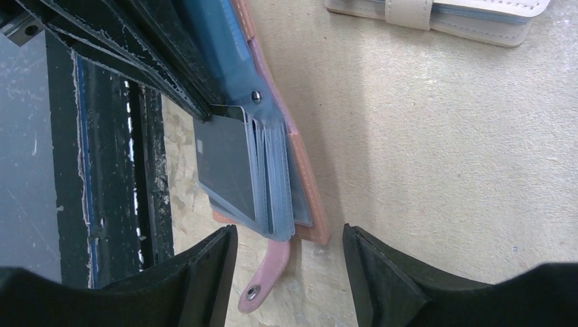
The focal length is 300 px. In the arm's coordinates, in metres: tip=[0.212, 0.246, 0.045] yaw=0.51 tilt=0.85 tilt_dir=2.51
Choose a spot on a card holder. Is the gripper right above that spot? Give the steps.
Card holder: at (492, 22)
Going straight down, the gripper lands at: (289, 239)
Offset right in the picture ≈ 0.091 m
Offset up in the picture ≈ 0.103 m
Picture right, in the arm's axes = (cos(yaw), sin(yaw)) = (cos(0.51), sin(0.51)) = (0.873, 0.488)
Picture up, in the arm's axes = (-sin(yaw), cos(yaw)) = (-0.488, 0.873)
Move = offset right * picture right + offset up * picture up = 0.091 * (0.873, 0.488) + 0.103 * (-0.488, 0.873) = (0.029, 0.134) m
Goal = tip + move = (0.212, 0.246) + (0.029, 0.134) = (0.241, 0.380) m
Length of the move = sqrt(0.029^2 + 0.134^2) = 0.137 m
Lined up (within 0.02 m)? 0.137 >= 0.02, so no
